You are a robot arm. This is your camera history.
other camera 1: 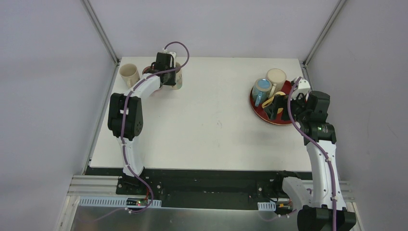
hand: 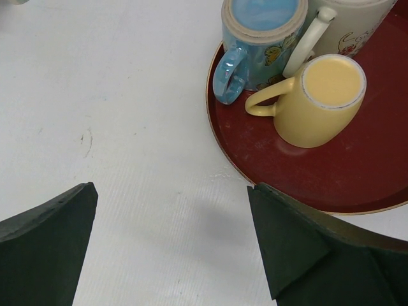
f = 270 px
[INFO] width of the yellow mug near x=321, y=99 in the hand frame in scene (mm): 112
